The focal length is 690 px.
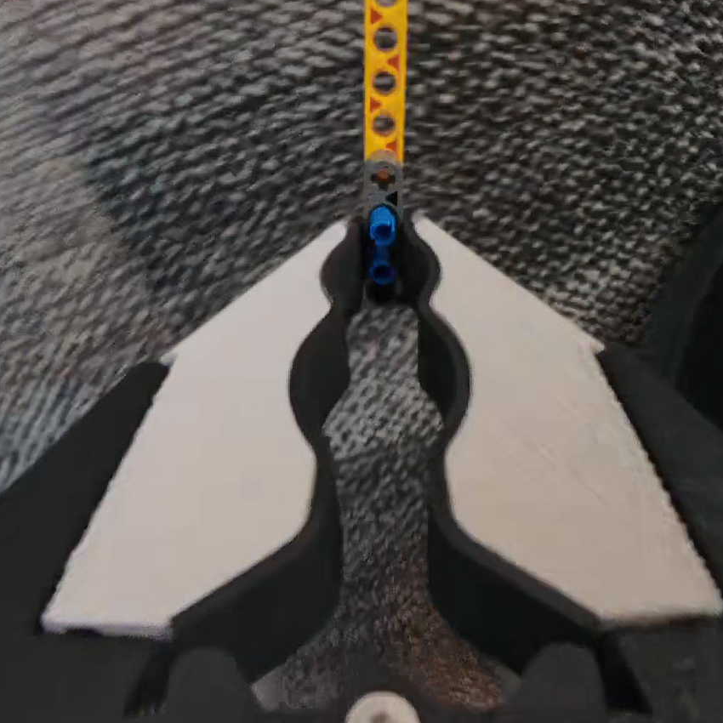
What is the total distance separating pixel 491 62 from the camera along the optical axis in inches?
10.67

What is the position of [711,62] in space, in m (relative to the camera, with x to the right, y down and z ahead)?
(0.146, -0.126, 0.268)

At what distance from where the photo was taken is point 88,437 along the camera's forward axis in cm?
8.5

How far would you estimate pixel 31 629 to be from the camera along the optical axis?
0.219ft

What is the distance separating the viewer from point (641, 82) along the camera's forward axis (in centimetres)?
27.3

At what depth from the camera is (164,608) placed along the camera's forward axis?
0.068 m

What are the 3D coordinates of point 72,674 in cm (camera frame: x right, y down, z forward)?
(-2.5, 2.6, 6.3)

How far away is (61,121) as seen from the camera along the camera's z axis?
0.946 ft

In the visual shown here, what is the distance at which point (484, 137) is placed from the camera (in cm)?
28.7

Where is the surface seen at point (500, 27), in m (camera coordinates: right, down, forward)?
(0.057, -0.138, 0.264)

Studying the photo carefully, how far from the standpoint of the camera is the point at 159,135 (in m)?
0.290

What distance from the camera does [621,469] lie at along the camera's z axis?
7.9 centimetres
